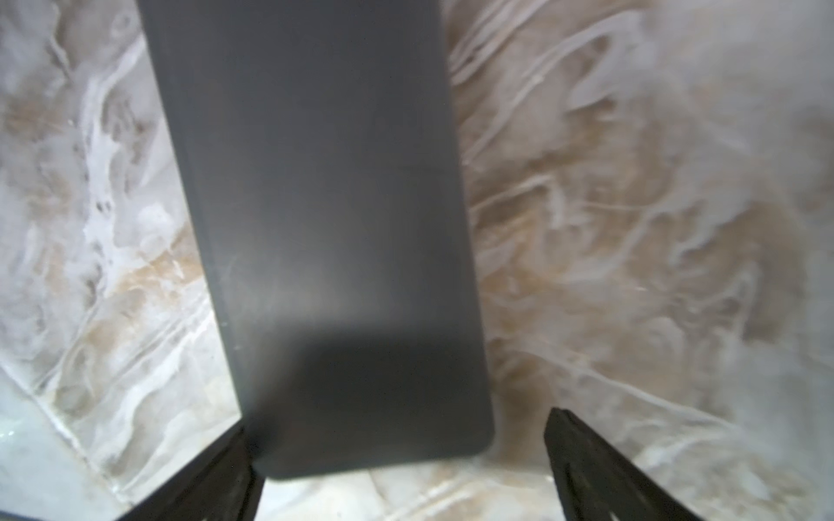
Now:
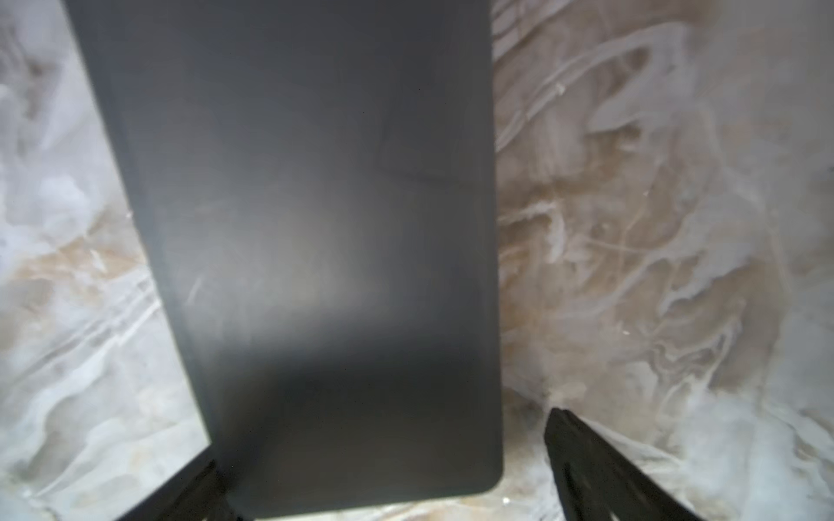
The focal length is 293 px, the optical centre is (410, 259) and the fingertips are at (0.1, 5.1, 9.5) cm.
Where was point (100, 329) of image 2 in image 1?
[178, 328]
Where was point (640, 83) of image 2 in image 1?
[606, 63]
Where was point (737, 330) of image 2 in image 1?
[757, 275]
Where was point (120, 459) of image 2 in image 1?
[191, 450]
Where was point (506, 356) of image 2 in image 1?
[525, 322]
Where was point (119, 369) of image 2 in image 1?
[191, 363]
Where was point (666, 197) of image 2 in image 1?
[653, 156]
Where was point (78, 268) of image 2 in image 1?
[163, 277]
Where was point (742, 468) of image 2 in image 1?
[805, 430]
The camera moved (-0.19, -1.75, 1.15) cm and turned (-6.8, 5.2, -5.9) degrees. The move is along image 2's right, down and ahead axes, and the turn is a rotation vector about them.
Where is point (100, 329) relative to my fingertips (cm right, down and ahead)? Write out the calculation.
Same point in image 1: (178, 328)
Lens distortion: small
Corrected for the turn = (178, 328) rotated by (6.8, -5.2, 5.9) degrees = (131, 269)
Parallax in y = 269 - 329 = -60 px
Pixels from centre = 269 - 259 = 10 px
Depth = (focal length * move down - pixels from centre * move ahead) / parallax = (293 * (-1.75) - 10 * 1.15) / (-60) = (-512.75 - 11.5) / (-60) = -524.25 / (-60) = 8.7 cm
Right of the camera = (x - centre x) * depth / focal length = (100 - 410) * 8.7 / 293 = -9.2 cm
Down from the camera = (y - centre y) * depth / focal length = (329 - 259) * 8.7 / 293 = 2.1 cm
From the fingertips = (right, down, depth) - fingertips = (-9.2, 2.1, 8.7) - (0.1, 5.1, 9.5) = (-9.3, -3.0, -0.8) cm
Between the fingers? no
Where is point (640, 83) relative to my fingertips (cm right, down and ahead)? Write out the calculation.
Same point in image 1: (606, 63)
Lens distortion: small, but non-square pixels can throw off triangulation
Estimated depth: about 7.6 cm
Right of the camera: about 5.9 cm
Down from the camera: about -4.3 cm
From the fingertips = (right, down, depth) - fingertips = (5.9, -4.3, 7.6) - (0.1, 5.1, 9.5) = (5.8, -9.4, -1.9) cm
Between the fingers? no
